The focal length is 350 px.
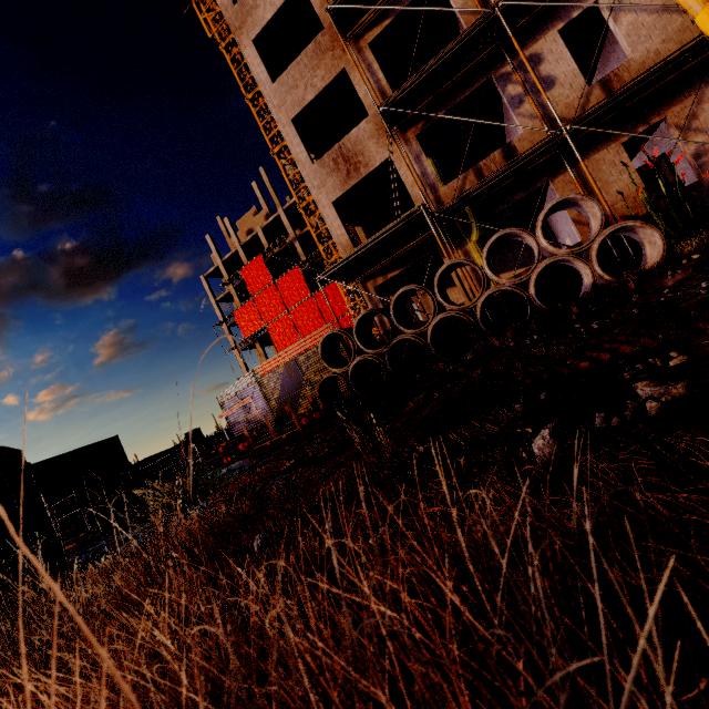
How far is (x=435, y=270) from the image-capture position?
19828 millimetres

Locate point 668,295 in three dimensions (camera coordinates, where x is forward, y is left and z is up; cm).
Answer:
(472, -418, 79)

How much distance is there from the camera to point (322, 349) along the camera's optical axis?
10.5 metres

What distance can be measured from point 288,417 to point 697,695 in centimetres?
1311

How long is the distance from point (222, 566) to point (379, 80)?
16093 mm

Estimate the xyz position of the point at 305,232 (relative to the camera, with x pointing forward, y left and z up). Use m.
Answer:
(43.06, 5.99, 14.87)

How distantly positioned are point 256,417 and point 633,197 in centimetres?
1473

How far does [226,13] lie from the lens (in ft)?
51.3

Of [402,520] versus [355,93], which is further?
[355,93]

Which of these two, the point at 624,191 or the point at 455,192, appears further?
the point at 455,192

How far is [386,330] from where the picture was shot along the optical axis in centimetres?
1449

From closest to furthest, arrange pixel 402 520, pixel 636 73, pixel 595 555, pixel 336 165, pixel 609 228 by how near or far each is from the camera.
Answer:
pixel 595 555
pixel 402 520
pixel 609 228
pixel 636 73
pixel 336 165

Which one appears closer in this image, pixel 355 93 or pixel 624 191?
pixel 624 191

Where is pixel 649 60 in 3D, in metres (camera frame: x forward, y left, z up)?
(10.01, -8.33, 8.30)

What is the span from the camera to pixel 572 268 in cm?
1148

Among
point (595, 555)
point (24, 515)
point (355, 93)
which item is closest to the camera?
point (595, 555)

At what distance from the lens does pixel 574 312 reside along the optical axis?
6590mm

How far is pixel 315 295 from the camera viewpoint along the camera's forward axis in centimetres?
4100

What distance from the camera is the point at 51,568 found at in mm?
4047

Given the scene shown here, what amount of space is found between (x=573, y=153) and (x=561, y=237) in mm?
6687

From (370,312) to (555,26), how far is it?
10531 millimetres

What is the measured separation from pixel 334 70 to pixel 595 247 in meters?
12.6

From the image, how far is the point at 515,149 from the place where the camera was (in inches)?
460
